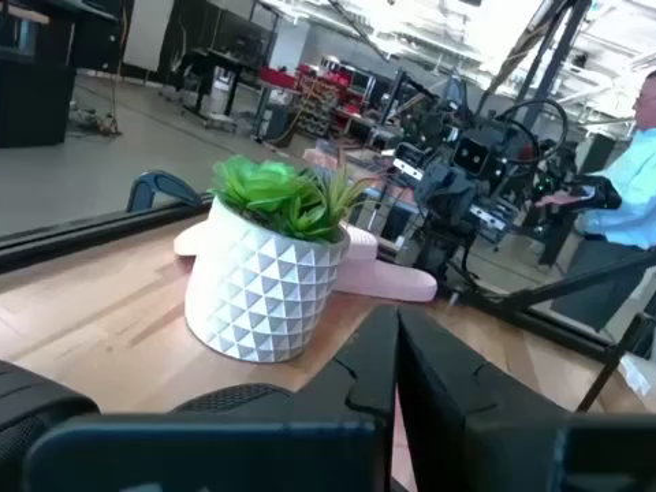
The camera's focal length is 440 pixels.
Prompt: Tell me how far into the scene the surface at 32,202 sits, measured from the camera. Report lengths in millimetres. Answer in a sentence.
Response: The range from the camera to the surface at 32,202 is 2408 mm.

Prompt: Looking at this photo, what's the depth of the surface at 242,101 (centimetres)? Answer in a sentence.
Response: From the viewpoint of this photo, the surface at 242,101 is 498.2 cm away.

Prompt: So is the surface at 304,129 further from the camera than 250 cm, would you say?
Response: yes

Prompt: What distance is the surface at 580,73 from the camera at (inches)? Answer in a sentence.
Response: Along the camera's viewing axis, the surface at 580,73 is 166.4 in out.

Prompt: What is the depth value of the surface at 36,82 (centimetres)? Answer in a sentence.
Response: The camera sees the surface at 36,82 at a depth of 302.7 cm.

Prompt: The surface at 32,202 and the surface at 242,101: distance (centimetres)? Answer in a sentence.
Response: The direct distance between the surface at 32,202 and the surface at 242,101 works out to 297.6 cm.

